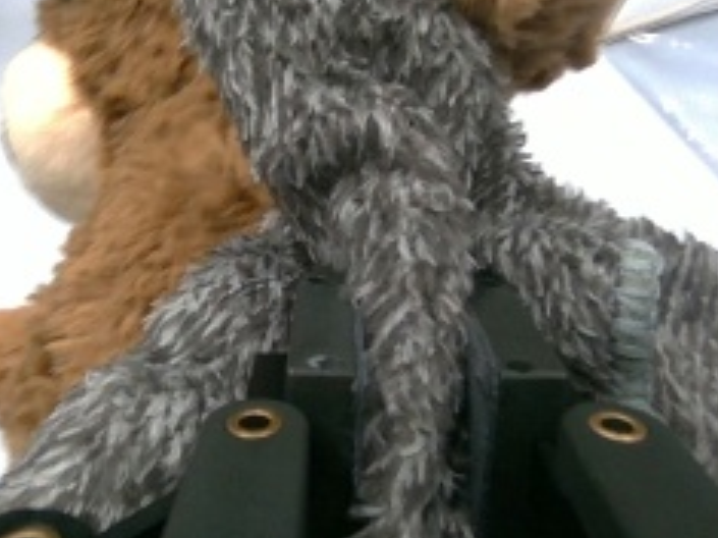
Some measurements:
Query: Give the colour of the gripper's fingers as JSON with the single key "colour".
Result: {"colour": "black"}
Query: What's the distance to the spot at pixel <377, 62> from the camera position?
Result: 11.6 centimetres
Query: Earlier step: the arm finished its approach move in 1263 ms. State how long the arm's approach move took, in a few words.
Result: 1263 ms
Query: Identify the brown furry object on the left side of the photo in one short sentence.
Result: It is a plush toy.
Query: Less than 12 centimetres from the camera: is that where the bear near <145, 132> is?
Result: no
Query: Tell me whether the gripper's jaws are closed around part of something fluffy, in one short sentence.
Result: Yes, the jaws have a fluffy piece between them.
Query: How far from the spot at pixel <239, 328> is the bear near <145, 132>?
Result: 9.4 centimetres
